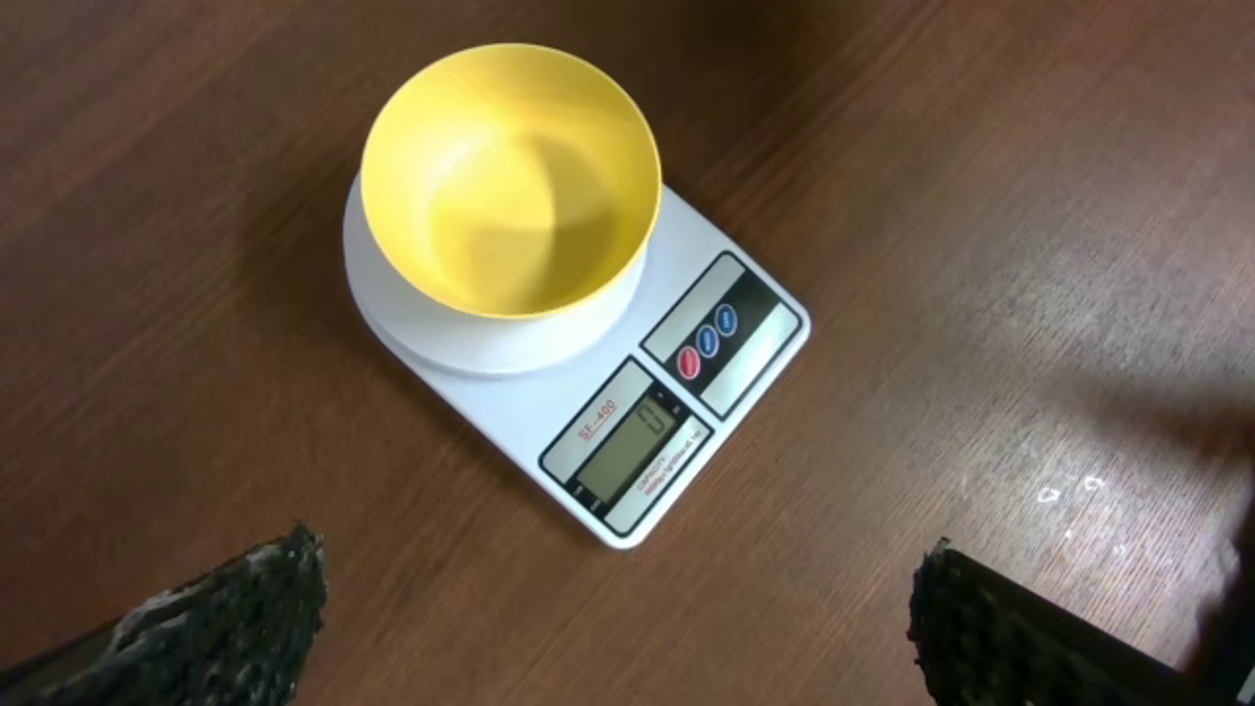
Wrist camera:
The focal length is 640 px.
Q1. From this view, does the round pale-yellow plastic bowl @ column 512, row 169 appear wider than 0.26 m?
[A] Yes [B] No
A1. [B] No

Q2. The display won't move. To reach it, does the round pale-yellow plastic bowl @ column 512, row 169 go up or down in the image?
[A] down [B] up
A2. [A] down

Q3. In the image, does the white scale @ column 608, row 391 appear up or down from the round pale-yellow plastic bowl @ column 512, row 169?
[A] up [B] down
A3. [B] down

